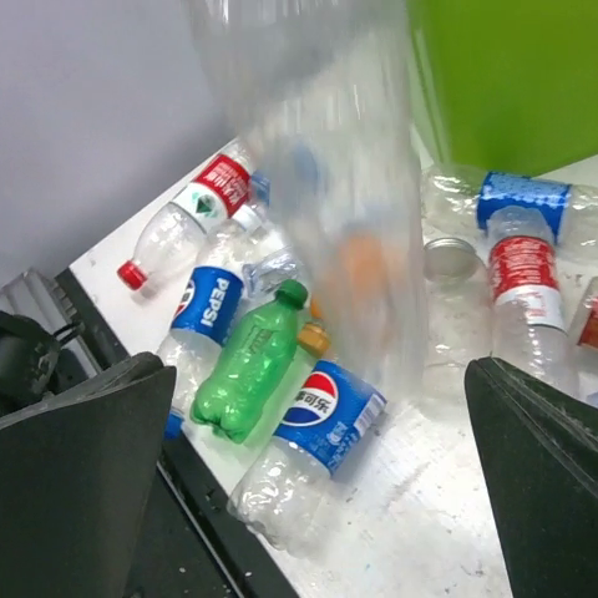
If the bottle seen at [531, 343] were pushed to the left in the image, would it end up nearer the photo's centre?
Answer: yes
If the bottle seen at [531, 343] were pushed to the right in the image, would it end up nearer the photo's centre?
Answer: no
